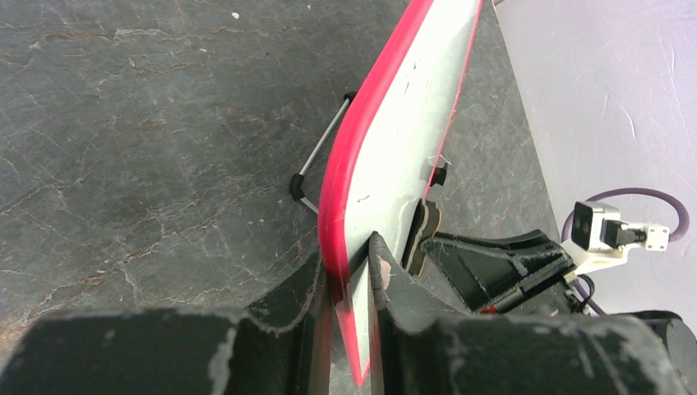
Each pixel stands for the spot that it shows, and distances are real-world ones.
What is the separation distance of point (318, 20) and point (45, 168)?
0.30 meters

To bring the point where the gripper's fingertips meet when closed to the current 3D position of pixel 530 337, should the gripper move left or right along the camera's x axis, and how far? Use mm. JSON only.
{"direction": "right", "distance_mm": 18}

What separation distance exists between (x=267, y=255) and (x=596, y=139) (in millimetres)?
715

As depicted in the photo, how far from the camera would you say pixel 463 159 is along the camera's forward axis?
0.55 m

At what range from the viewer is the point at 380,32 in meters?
0.47

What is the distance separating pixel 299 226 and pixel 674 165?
0.70 meters

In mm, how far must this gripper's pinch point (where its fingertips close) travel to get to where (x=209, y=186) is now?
178

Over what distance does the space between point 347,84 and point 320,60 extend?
0.04m

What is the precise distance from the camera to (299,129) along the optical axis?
354 millimetres

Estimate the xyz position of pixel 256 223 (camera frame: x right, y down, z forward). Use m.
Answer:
(-0.083, 0.021, 0.304)

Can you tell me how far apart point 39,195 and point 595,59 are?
86.1 cm

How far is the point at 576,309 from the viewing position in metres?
0.32

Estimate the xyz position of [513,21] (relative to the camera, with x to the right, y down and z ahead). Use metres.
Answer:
(0.353, -0.392, 0.782)

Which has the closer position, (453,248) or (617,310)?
(453,248)

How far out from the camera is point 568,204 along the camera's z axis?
76.5cm

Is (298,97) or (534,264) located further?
(298,97)

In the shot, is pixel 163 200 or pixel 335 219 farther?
pixel 163 200

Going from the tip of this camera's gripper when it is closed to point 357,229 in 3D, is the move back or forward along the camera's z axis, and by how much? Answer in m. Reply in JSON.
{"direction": "back", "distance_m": 0.028}

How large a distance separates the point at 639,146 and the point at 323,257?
78.7 centimetres

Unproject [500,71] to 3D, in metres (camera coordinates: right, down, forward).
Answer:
(0.296, -0.258, 0.717)

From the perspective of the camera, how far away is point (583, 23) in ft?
2.27

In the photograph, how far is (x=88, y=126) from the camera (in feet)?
0.78

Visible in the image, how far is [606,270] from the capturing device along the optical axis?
0.74m

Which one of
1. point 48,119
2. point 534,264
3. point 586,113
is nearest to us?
point 48,119

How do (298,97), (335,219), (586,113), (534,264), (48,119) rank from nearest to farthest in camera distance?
(335,219), (48,119), (534,264), (298,97), (586,113)

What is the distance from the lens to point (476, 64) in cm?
64.8

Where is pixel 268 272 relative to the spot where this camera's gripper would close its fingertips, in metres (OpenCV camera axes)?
(-0.071, 0.045, 0.153)
